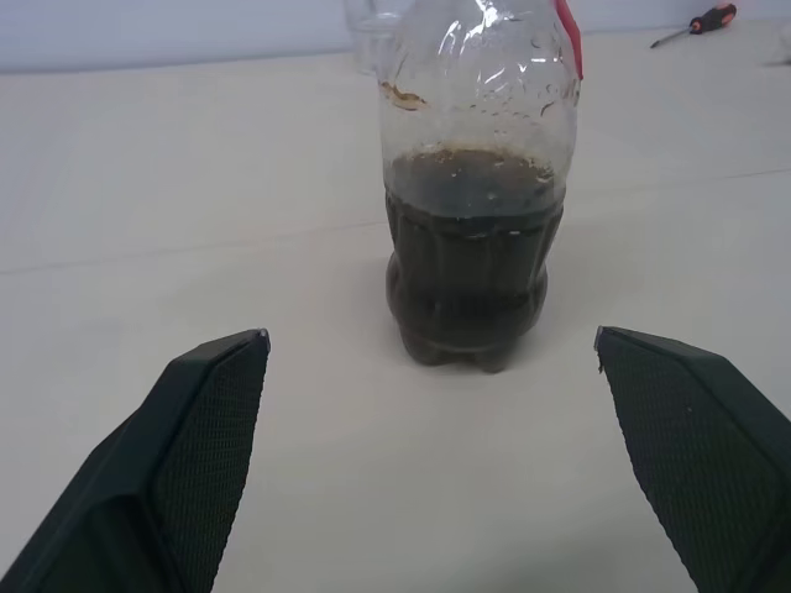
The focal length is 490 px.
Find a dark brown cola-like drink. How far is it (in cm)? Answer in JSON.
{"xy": [473, 215], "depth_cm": 15.6}
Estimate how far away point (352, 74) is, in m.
0.49
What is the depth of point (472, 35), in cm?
14.5
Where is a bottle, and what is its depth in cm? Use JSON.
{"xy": [478, 79], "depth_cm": 14.8}
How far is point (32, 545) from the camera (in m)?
0.06
